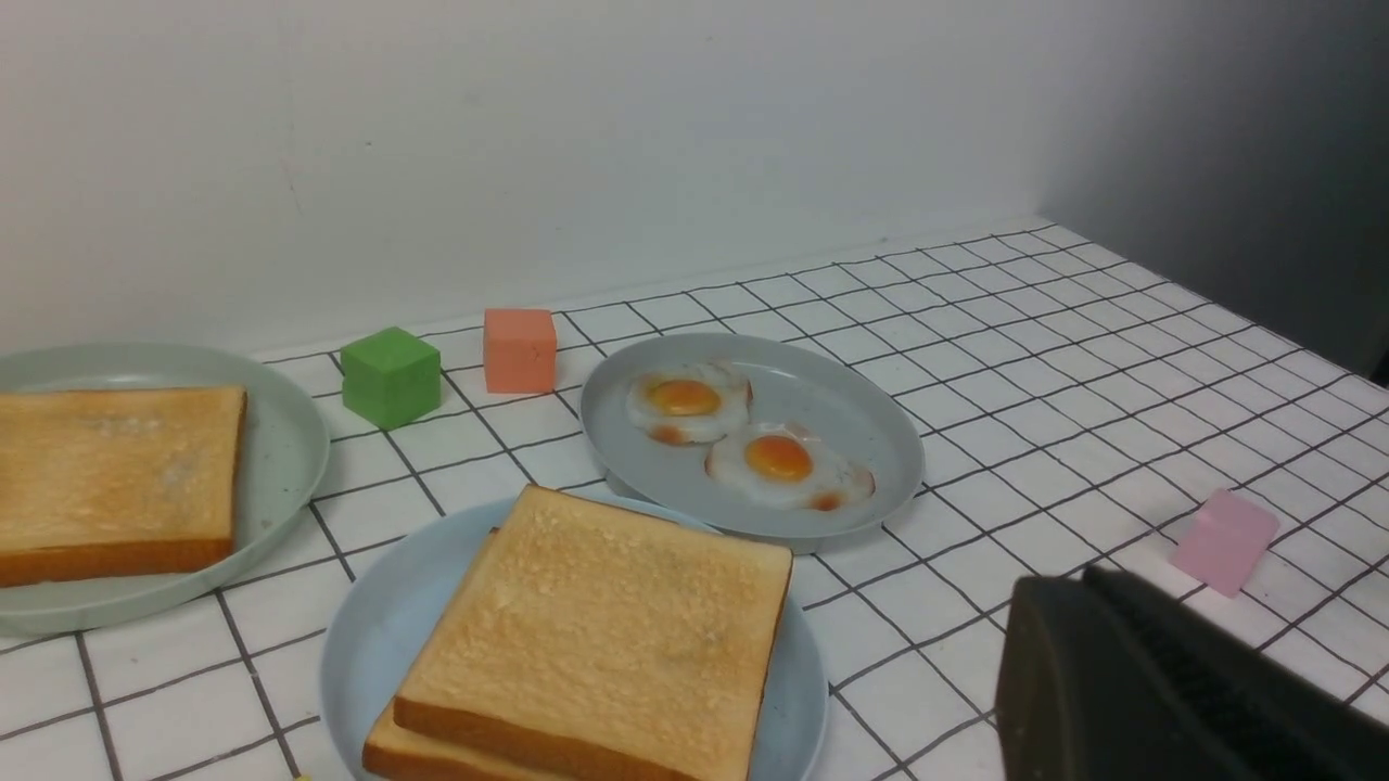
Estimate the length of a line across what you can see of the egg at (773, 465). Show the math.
Actual size ~ 9.8 cm
Opposite edges: (704, 464), (865, 468)
Size in pixels = sqrt((865 - 704)**2 + (468 - 464)**2) = 161 px
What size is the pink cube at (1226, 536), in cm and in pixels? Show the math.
Actual size ~ 5.1 cm
Opposite edges: (1201, 581), (1248, 501)
Size in pixels = sqrt((1248 - 1201)**2 + (581 - 501)**2) = 93 px
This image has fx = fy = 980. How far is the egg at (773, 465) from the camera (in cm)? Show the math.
Distance from the camera = focal length * actual size / size in pixels = 980 * 9.8 / 161 = 59.7 cm
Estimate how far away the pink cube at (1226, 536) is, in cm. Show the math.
Distance from the camera = focal length * actual size / size in pixels = 980 * 5.1 / 93 = 53.7 cm
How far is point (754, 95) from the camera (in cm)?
68.0
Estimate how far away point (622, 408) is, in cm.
58.2
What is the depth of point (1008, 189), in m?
0.92
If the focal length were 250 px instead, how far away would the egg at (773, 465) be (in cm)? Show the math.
Distance from the camera = focal length * actual size / size in pixels = 250 * 9.8 / 161 = 15.2 cm
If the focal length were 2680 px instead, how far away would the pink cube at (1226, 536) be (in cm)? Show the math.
Distance from the camera = focal length * actual size / size in pixels = 2680 * 5.1 / 93 = 147.0 cm
